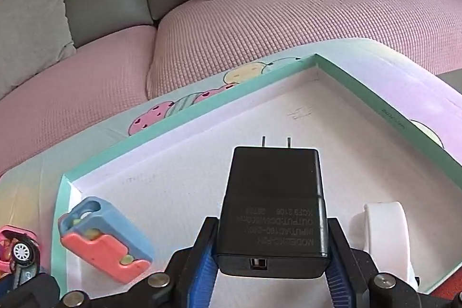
The physical width of the black adapter comes out to 3.8 centimetres.
